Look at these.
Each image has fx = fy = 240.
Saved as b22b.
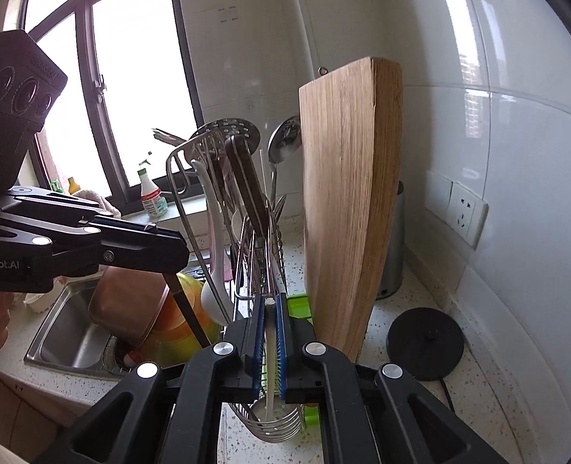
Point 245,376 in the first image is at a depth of 68 mm.
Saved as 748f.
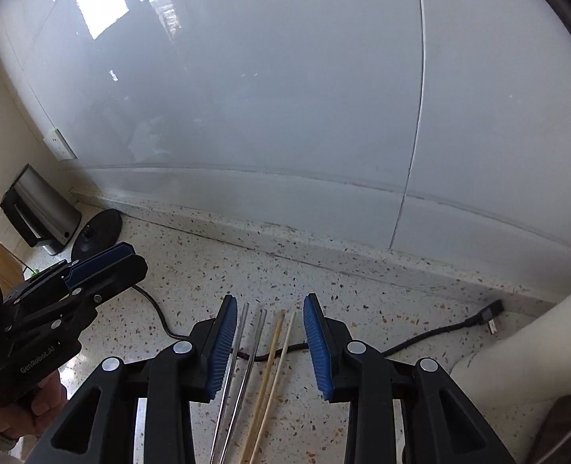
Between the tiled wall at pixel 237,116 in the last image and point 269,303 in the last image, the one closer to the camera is the tiled wall at pixel 237,116 in the last image.
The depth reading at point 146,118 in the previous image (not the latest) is 698 mm.
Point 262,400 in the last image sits 210 mm from the camera.
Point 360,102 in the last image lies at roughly 140 mm from the camera.
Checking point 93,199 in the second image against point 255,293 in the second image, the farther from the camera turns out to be point 93,199 in the second image.
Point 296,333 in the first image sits 90 mm from the camera.
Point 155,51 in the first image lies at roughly 577 mm from the camera.
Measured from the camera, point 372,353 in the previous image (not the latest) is 383 mm away.
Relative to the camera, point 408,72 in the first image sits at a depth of 387 mm.
